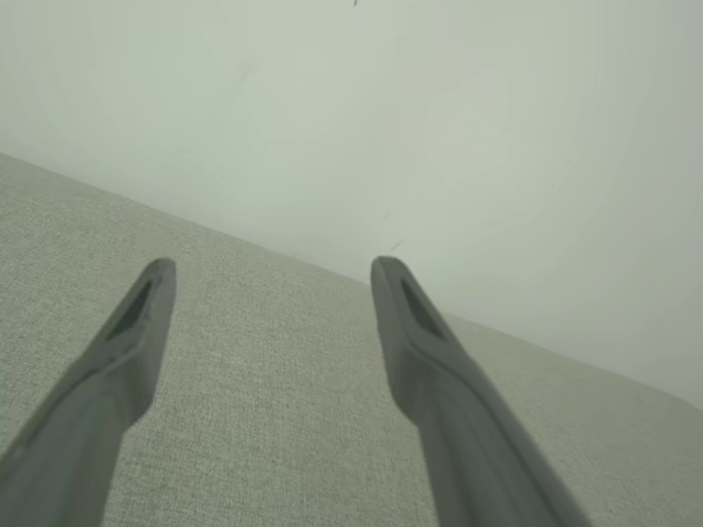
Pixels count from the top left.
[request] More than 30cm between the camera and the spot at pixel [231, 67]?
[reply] yes
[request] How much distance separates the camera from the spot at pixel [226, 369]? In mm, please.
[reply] around 293mm
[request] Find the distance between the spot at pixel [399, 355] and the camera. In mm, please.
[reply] around 93mm
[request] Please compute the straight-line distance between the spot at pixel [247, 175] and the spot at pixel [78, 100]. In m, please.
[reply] around 0.22m
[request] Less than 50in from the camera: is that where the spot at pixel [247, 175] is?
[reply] yes
